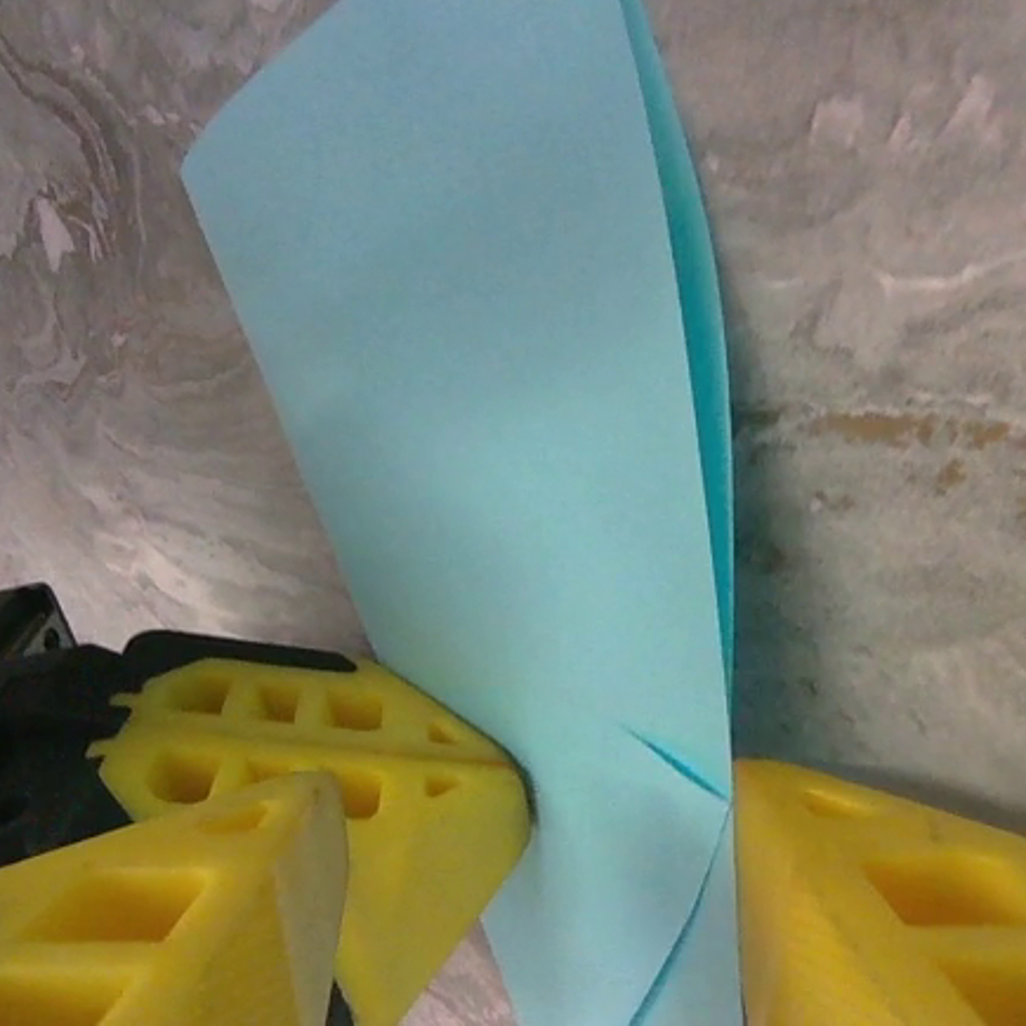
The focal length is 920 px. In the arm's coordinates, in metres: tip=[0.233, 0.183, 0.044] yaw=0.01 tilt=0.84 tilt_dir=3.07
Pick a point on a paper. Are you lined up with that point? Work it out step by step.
Paper: pixel (444, 199)
Where the gripper would land, going straight down: (713, 688)
Gap right in the image ≈ -0.045 m
Gap up in the image ≈ 0.054 m
Image right, in the arm's axes = (cos(yaw), sin(yaw)) = (cos(0.01), sin(0.01)) = (1.000, 0.010)
Image up, in the arm's axes = (-sin(yaw), cos(yaw)) = (-0.010, 1.000)
Move = gap right × image right + gap up × image up = -0.045 × (1.000, 0.010) + 0.054 × (-0.010, 1.000) = (-0.046, 0.054) m
Goal = tip + move = (0.233, 0.183) + (-0.046, 0.054) = (0.187, 0.237) m
Length of the move = √((-0.046)² + 0.054²) = 0.071 m
Lined up (within 0.02 m)? 0.071 ≥ 0.02, so no
